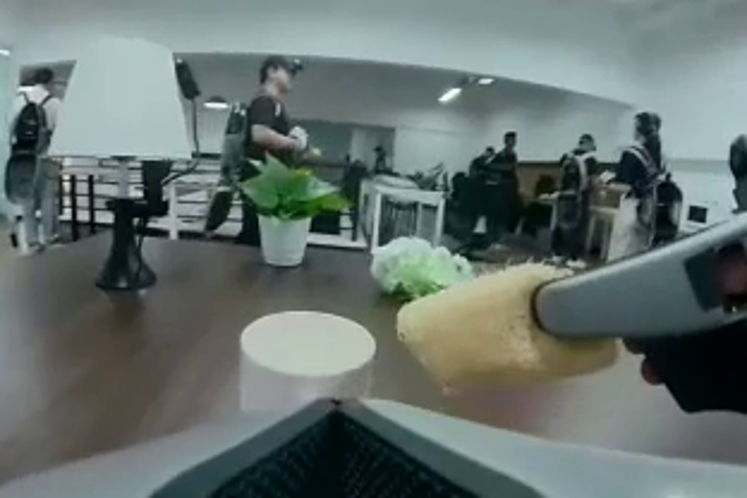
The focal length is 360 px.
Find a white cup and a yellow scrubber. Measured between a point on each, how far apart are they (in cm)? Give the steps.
White cup: at (295, 355), depth ≈ 19.0 cm
Yellow scrubber: at (472, 333), depth ≈ 16.2 cm
Offset across the image ≈ 8.9 cm
Depth offset = 19.0 - 16.2 = 2.8 cm
Straight-line distance = √(offset across the image² + depth offset²) = √(8.9² + 2.8²) = 9.3 cm
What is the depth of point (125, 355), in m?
0.32
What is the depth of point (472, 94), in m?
4.19
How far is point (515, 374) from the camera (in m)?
0.15
